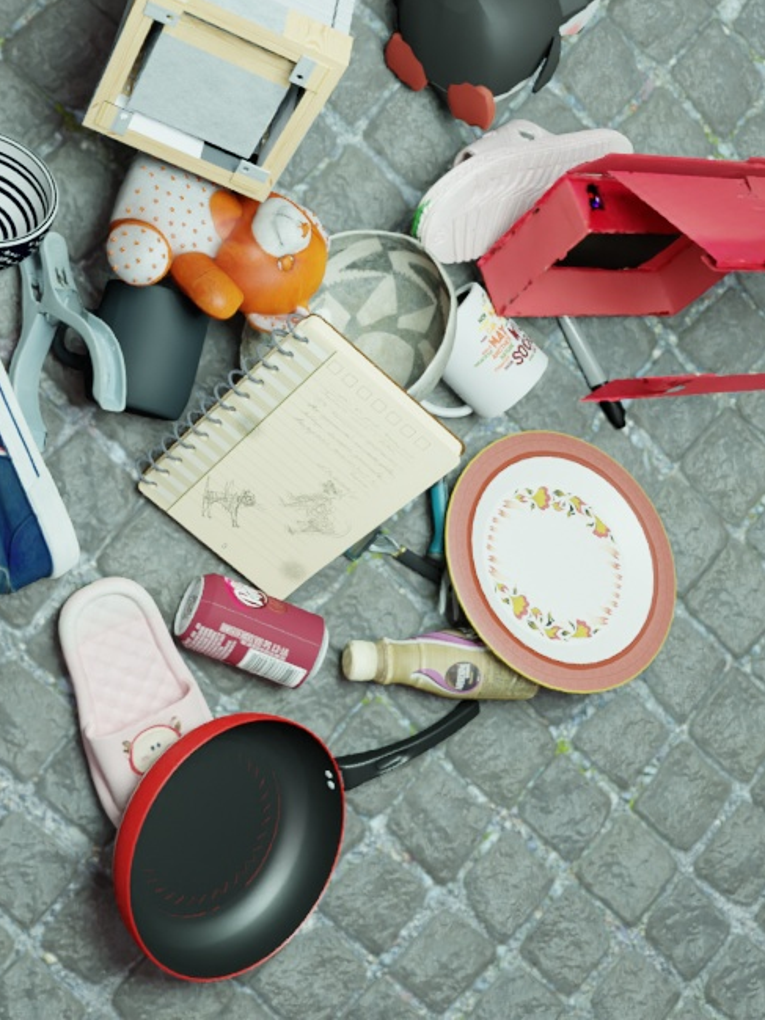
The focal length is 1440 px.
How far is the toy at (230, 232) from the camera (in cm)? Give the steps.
Edge pixels: (110, 216), (323, 275)
Physical size across the line of sight ≈ 16.8 cm
Apparent size = √((323 − 110)² + (275 − 216)²) = 221 px
Distance from the camera = focal length × physical size ÷ apparent size = 1440 × 16.8 ÷ 221 = 109.5 cm
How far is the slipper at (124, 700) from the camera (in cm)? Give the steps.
Edge pixels: (105, 577), (118, 824)
Physical size across the line of sight ≈ 19.5 cm
Apparent size = √((118 − 105)² + (824 − 577)²) = 247 px
Distance from the camera = focal length × physical size ÷ apparent size = 1440 × 19.5 ÷ 247 = 113.7 cm
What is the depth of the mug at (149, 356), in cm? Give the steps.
Edge pixels: (57, 331), (173, 421)
Physical size across the line of sight ≈ 11.5 cm
Apparent size = √((173 − 57)² + (421 − 331)²) = 147 px
Distance from the camera = focal length × physical size ÷ apparent size = 1440 × 11.5 ÷ 147 = 112.7 cm
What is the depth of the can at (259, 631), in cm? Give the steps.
Edge pixels: (180, 603), (323, 657)
Physical size across the line of sight ≈ 12.3 cm
Apparent size = √((323 − 180)² + (657 − 603)²) = 153 px
Distance from the camera = focal length × physical size ÷ apparent size = 1440 × 12.3 ÷ 153 = 115.8 cm
